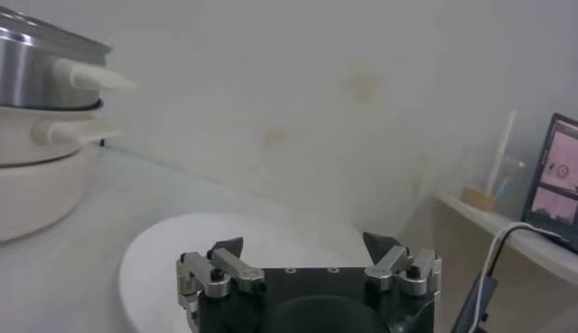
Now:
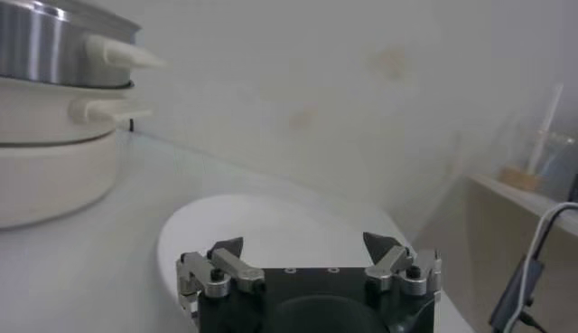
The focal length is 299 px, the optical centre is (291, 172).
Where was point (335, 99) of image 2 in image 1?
[308, 120]
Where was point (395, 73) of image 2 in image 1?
[364, 97]
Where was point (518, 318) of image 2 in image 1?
[475, 332]
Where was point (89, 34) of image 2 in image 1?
[56, 58]
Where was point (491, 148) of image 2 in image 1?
[454, 169]
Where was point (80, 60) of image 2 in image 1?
[46, 83]
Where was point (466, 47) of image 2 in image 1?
[430, 75]
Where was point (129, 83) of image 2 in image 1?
[97, 104]
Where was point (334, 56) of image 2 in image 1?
[307, 79]
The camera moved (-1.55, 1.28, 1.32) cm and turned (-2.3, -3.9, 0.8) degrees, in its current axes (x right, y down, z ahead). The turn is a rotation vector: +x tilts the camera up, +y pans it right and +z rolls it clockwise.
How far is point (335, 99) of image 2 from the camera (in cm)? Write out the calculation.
Match in image 1: (308, 120)
Lens distortion: small
Corrected for the turn = (308, 120) rotated by (2.3, 3.9, -0.8) degrees = (328, 107)
Shift in y = 107 − 99 = 8 px, too small to triangulate
Depth by eye ≈ 65.8 cm
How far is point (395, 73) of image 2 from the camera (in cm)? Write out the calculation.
Match in image 1: (364, 97)
Lens distortion: small
Corrected for the turn = (364, 97) rotated by (2.3, 3.9, -0.8) degrees = (386, 81)
Shift in x = 386 − 395 = -9 px, too small to triangulate
Depth by eye ≈ 64.1 cm
